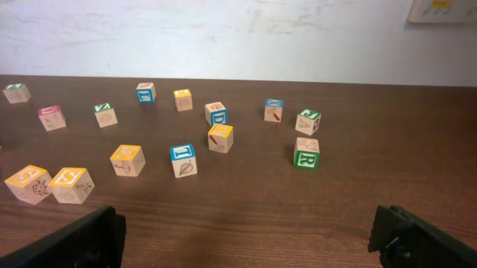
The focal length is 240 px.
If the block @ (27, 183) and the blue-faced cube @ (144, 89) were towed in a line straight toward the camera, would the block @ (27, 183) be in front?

yes

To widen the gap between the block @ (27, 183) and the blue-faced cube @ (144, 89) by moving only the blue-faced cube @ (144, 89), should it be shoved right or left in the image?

right

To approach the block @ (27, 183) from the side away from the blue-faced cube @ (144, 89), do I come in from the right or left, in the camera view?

left

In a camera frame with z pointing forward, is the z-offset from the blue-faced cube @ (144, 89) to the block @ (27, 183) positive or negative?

negative

